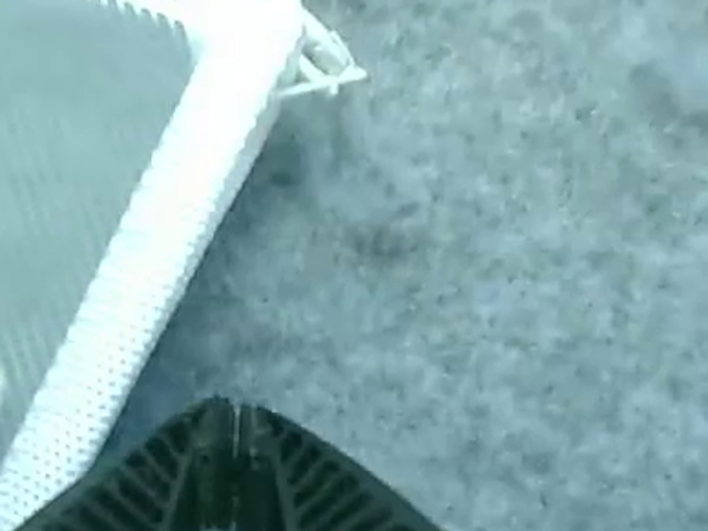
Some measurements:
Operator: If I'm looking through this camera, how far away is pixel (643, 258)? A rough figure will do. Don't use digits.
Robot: Fifteen centimetres.
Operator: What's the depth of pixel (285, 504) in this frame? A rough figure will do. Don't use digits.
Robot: Eleven centimetres.
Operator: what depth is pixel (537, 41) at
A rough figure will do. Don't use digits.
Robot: Fifteen centimetres.
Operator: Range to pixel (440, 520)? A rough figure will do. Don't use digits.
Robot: Fourteen centimetres.
